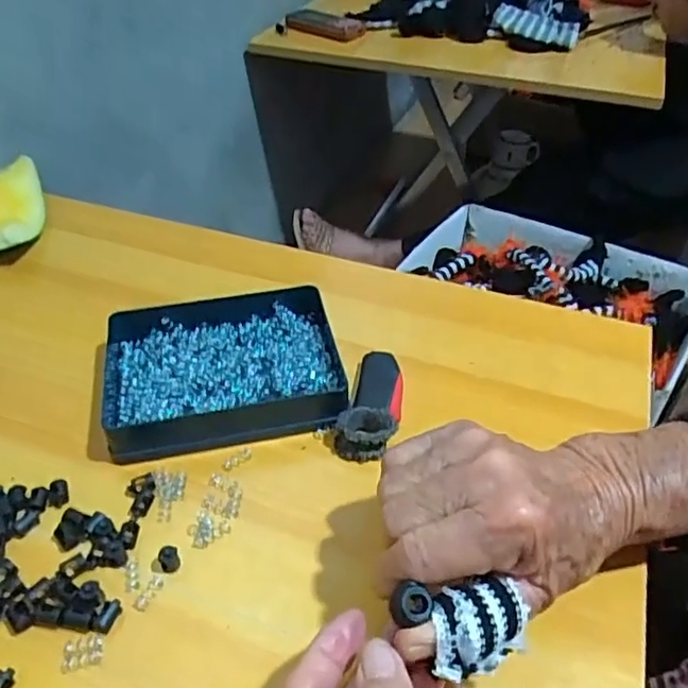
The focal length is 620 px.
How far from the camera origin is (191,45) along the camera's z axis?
1.349m

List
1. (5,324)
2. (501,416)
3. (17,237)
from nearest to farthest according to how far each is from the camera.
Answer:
1. (501,416)
2. (5,324)
3. (17,237)

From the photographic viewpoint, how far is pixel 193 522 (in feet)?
1.116

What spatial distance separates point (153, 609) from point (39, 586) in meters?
0.059

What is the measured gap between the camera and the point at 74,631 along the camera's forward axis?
0.971 ft

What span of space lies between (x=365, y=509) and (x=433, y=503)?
0.097 meters

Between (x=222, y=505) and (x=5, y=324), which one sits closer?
(x=222, y=505)

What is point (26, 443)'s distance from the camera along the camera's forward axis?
1.248ft

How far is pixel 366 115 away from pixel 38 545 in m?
1.306

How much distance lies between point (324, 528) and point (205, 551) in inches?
2.54

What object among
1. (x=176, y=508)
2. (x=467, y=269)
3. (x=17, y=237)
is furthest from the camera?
(x=467, y=269)

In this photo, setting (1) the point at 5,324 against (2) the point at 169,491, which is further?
(1) the point at 5,324

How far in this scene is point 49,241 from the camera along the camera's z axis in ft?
1.781

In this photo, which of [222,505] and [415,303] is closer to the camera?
[222,505]

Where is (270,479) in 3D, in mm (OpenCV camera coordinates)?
(-43, 79, 360)

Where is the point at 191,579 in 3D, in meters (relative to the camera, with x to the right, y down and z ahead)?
(-0.078, 0.121, 0.317)

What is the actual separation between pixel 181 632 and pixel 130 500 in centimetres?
8.4

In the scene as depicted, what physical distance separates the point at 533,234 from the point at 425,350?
0.647 m

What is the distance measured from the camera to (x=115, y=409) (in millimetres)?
388

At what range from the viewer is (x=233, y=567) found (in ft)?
1.055

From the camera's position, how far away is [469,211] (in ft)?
3.361

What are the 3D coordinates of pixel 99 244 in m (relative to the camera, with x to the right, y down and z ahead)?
(-0.216, -0.088, 0.544)

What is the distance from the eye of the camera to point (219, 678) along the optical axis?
283mm
